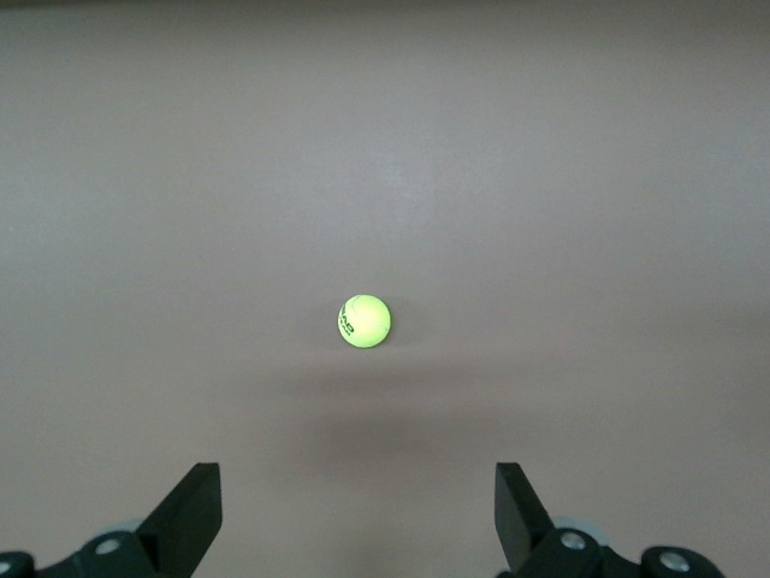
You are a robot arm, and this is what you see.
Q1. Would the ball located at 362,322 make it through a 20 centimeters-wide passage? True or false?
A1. True

